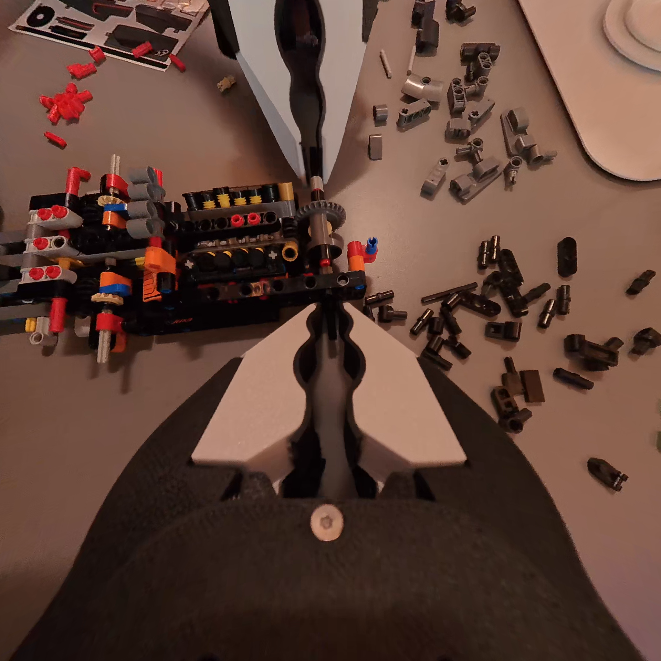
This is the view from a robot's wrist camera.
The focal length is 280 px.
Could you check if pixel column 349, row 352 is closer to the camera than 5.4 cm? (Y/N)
N
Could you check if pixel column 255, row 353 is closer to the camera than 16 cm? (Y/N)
Y
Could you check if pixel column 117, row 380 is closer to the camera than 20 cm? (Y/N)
Y
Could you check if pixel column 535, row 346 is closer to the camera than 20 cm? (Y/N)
Y
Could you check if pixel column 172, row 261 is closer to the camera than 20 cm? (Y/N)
Y
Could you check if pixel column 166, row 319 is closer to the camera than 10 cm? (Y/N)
N
